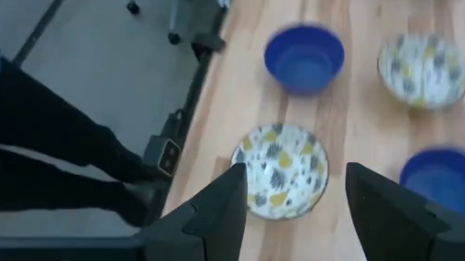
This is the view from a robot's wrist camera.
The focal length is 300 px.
| the blue bowl located at (x=304, y=50) along-axis offset from the fingertips (metres) | 0.399 |
| the blue bowl located at (x=304, y=50) sideways correction (metres; positive means right) | 0.049 |
